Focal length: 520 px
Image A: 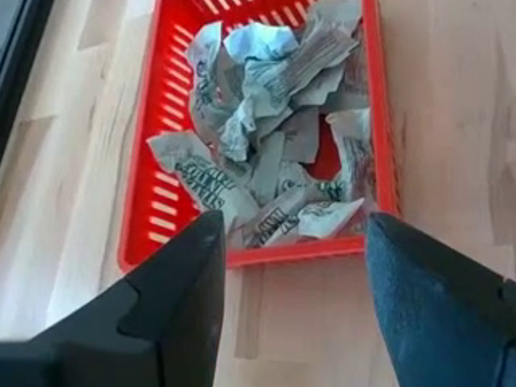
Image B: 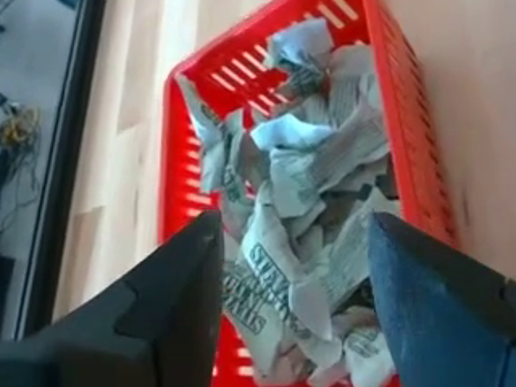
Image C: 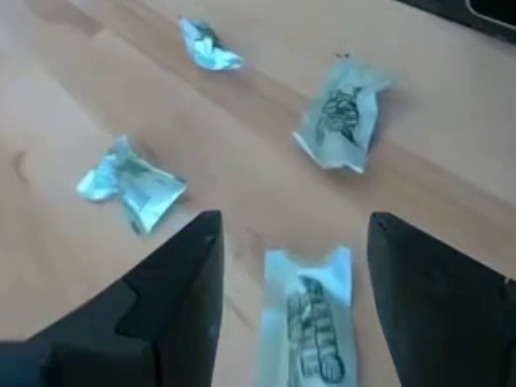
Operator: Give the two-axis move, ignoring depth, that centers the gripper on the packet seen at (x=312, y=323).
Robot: 9 mm to the right / 50 mm down.
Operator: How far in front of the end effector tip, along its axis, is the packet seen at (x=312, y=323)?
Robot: 34 mm.
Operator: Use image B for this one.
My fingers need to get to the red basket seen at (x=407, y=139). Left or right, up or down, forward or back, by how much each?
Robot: 36 mm to the right / 4 mm up / 49 mm forward.
